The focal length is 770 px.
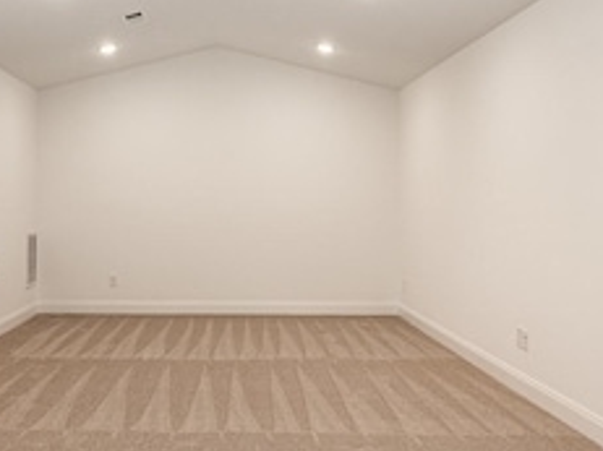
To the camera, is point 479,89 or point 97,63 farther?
point 97,63

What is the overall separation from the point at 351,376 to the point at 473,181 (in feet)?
5.77

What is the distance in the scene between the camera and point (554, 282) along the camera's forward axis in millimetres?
4480

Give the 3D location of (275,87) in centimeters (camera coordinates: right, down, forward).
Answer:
(-32, -149, 818)

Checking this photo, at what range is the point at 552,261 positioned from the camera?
451 centimetres

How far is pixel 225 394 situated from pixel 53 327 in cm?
310

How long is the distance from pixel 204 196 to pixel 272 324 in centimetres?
159

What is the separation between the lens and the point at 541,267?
467 cm

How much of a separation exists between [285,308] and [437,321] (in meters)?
1.83

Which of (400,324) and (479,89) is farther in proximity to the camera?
(400,324)

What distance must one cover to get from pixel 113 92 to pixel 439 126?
3492 mm

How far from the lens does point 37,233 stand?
7993 mm

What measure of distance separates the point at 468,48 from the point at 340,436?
338cm

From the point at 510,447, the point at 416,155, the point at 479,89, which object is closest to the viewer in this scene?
the point at 510,447

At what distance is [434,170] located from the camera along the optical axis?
694 centimetres

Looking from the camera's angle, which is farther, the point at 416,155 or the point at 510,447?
the point at 416,155

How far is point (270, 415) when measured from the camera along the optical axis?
426 centimetres

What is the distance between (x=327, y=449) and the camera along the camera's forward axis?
12.1 feet

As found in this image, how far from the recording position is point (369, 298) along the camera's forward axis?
325 inches

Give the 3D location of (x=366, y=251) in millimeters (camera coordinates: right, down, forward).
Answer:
(644, 265, 8253)

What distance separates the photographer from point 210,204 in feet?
26.6

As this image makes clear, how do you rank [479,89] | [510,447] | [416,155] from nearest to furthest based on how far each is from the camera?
[510,447] → [479,89] → [416,155]

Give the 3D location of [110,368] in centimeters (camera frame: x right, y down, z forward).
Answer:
(-137, 101, 533)
